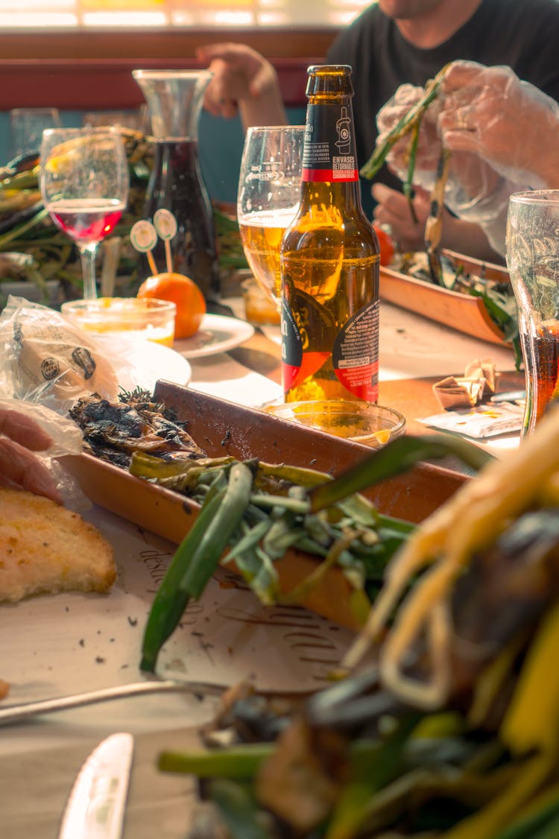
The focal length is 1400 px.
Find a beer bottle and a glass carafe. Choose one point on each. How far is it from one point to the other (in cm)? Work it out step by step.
Beer bottle: at (331, 258), depth ≈ 102.7 cm
Glass carafe: at (180, 175), depth ≈ 149.2 cm
Gap in the image plane ≈ 20.2 cm
Depth gap = 149.2 - 102.7 = 46.5 cm
Straight-line distance = √(gap in the image plane² + depth gap²) = √(20.2² + 46.5²) = 50.7 cm
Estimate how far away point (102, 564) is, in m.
0.816
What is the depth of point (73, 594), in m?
0.816
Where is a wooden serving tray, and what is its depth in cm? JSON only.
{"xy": [268, 448], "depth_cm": 90.7}
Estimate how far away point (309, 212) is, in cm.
104.2
